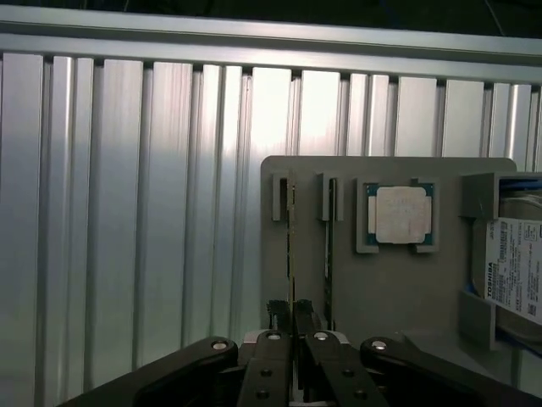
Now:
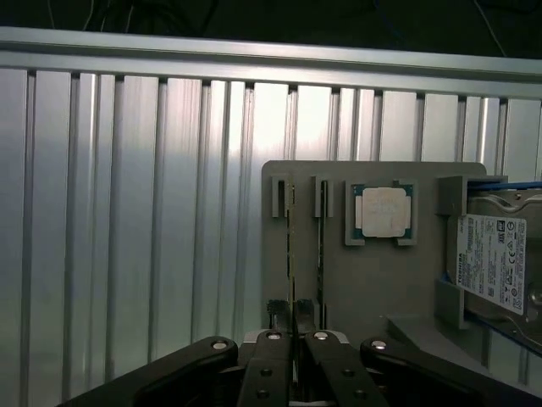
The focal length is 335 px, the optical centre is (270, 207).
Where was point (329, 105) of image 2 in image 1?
[337, 93]
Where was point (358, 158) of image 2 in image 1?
[370, 153]
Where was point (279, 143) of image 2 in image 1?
[281, 137]
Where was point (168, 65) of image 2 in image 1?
[154, 48]
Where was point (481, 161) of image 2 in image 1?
[510, 156]
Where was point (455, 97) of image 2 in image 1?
[480, 83]
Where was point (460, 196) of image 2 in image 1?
[491, 196]
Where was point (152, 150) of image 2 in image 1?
[137, 143]
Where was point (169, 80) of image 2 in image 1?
[156, 64]
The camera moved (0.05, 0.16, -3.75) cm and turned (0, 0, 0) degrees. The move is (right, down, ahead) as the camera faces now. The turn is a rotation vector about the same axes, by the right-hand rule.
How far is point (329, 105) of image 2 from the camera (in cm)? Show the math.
Match in image 1: (337, 93)
Lens distortion: small
Corrected for the turn = (337, 93) rotated by (0, 0, 0) degrees = (337, 93)
Shift in y = 93 − 105 = -12 px
Pixels from centre = 93 − 207 = -114 px
Depth = (focal length × move down − pixels from centre × move ahead) ÷ shift = (335 × 0.16 − (-114) × (-3.75)) ÷ (-12) = (53.6 − 427.5) ÷ (-12) = -373.9 ÷ (-12) = 31.2 cm
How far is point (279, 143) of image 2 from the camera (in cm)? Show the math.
Match in image 1: (281, 137)
Lens distortion: small
Corrected for the turn = (281, 137) rotated by (0, 0, 0) degrees = (281, 137)
Shift in y = 137 − 143 = -6 px, too small to triangulate
Estimated depth ≈ 30.8 cm
